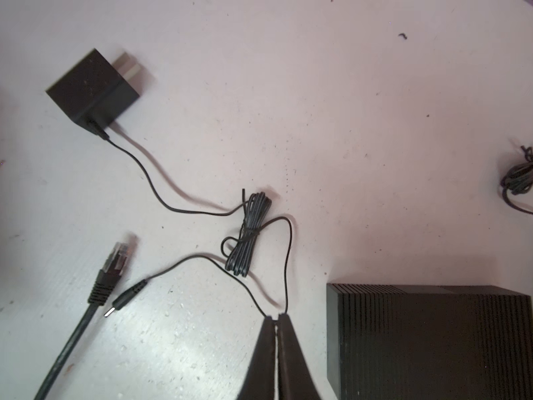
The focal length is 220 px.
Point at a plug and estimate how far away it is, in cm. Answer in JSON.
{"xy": [91, 93], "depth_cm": 17.1}
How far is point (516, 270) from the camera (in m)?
0.188
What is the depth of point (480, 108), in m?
0.205
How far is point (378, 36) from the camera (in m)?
0.211
